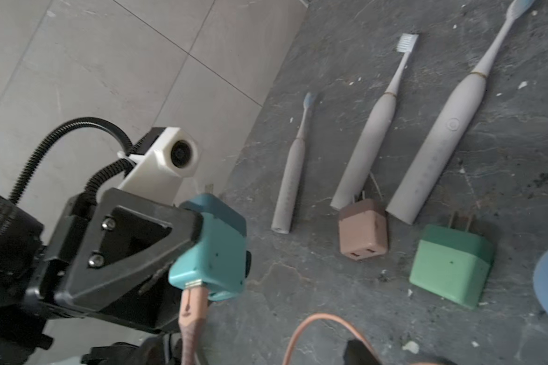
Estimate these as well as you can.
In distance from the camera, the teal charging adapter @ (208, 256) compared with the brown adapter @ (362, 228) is closer.
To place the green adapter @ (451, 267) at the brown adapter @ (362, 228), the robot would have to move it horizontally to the left in the image.
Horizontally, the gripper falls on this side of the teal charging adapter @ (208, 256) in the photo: right
